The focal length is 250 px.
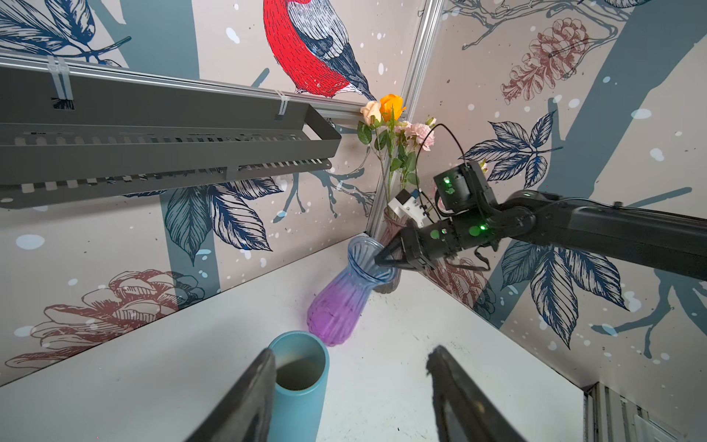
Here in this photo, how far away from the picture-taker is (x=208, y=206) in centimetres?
50.6

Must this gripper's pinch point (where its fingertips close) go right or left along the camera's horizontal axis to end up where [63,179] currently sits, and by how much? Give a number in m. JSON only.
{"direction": "left", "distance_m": 0.261}

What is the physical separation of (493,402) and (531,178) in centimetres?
47.6

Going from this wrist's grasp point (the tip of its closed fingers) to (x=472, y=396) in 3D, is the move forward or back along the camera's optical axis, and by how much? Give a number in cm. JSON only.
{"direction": "back", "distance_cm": 2.6}

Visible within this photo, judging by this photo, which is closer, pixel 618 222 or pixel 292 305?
pixel 618 222

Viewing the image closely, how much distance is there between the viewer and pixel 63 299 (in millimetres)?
394

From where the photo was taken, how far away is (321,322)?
20.34 inches

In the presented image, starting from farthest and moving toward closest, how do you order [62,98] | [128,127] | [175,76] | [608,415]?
[608,415] > [175,76] > [128,127] > [62,98]

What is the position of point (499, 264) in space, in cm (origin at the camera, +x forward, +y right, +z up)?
(69.9, 41.7, -12.9)

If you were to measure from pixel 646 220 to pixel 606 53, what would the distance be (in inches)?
15.69

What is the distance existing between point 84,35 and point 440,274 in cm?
91.7

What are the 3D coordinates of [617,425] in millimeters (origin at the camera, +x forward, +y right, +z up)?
(523, 560, -414)

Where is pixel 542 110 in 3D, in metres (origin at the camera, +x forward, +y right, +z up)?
(0.560, 0.432, 0.222)

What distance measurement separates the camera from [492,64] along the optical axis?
0.615m

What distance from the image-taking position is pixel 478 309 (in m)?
0.777

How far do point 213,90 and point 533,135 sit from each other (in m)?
0.668

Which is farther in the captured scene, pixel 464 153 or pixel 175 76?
pixel 464 153

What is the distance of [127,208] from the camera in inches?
16.06

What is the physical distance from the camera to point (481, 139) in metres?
0.662

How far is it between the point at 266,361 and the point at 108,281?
526 mm

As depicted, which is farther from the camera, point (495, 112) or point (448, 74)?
point (448, 74)

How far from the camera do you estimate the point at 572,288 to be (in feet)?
1.956

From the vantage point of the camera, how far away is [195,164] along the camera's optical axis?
0.295 meters

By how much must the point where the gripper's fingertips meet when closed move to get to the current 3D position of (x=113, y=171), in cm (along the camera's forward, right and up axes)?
(15.2, -23.6, 9.2)

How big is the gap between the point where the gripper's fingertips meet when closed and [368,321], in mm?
552

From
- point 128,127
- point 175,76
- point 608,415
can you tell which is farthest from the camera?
point 608,415

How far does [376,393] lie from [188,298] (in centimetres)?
44.0
